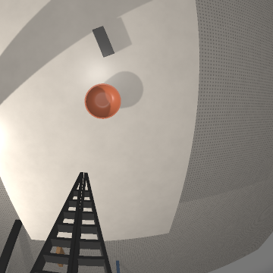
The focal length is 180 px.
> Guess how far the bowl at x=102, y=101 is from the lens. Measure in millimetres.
419 mm.
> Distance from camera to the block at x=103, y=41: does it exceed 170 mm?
Yes.
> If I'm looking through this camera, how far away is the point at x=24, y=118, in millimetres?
392 mm.
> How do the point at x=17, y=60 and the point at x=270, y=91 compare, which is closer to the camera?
The point at x=17, y=60.
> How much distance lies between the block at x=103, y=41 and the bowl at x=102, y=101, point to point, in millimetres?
145 mm.
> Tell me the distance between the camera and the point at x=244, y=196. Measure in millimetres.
2128 mm.
